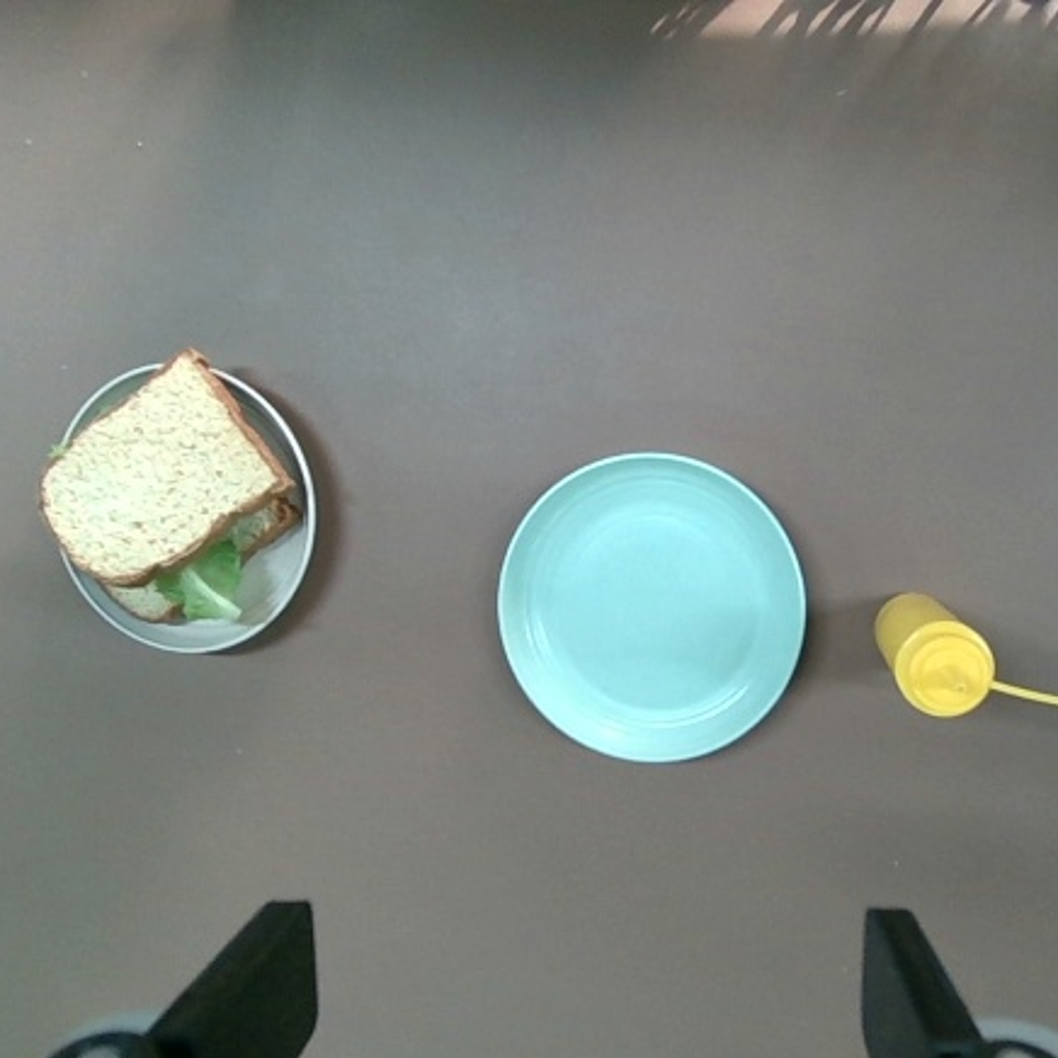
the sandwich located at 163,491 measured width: 0.142 meters.
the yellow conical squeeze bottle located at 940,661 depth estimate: 0.453 meters.
